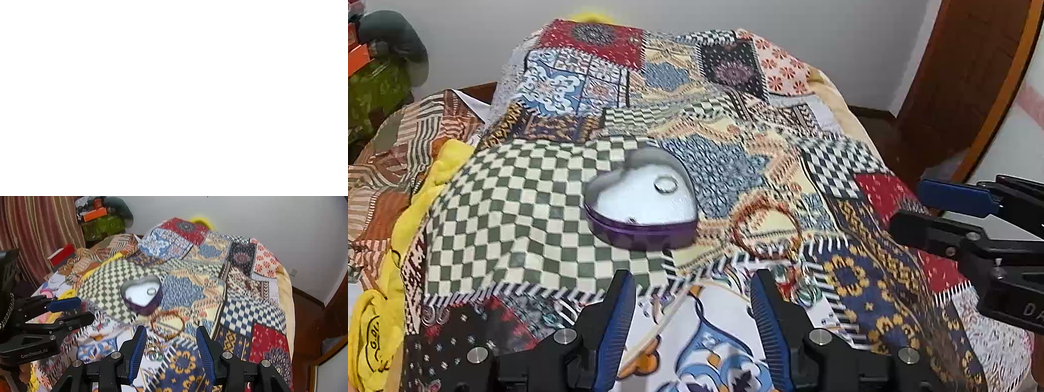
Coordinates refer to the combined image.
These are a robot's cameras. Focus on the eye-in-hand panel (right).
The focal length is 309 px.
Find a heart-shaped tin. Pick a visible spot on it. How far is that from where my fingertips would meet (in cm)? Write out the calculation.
Where the fingertips would meet: pixel (693, 281), depth ≈ 13.1 cm
Heart-shaped tin: pixel (642, 200), depth ≈ 26.7 cm
Forward = object depth - fingertip depth = 26.7 - 13.1 = 13.6 cm
Right of the fingertips ≈ -4.5 cm
Down from the fingertips ≈ -3.5 cm
Straight-line distance = √(forward² + right² + down²) = √(13.6² + (-4.5)² + (-3.5)²) = 14.7 cm
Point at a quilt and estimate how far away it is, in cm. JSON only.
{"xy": [858, 283], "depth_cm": 21.9}
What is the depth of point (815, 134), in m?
0.47
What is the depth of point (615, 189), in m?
0.27
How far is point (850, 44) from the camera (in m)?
1.50
